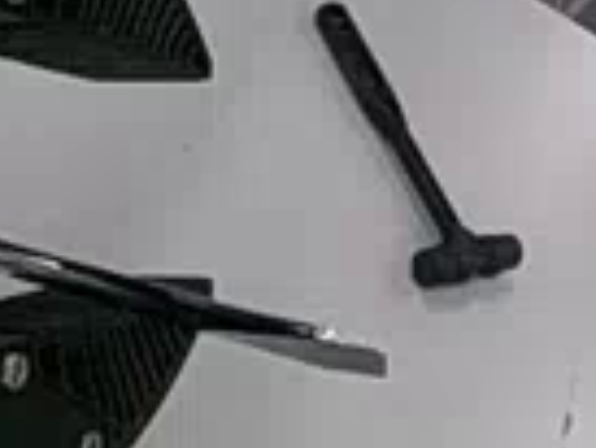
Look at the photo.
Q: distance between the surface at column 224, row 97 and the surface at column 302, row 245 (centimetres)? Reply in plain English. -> The surface at column 224, row 97 and the surface at column 302, row 245 sit about 9.9 cm from each other.
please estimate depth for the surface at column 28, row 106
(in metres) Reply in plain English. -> The distance from the camera to the surface at column 28, row 106 is 0.486 m.
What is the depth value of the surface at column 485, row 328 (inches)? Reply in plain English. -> The depth of the surface at column 485, row 328 is 20.9 in.
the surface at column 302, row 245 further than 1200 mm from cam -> No.
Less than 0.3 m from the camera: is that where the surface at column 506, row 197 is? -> No.
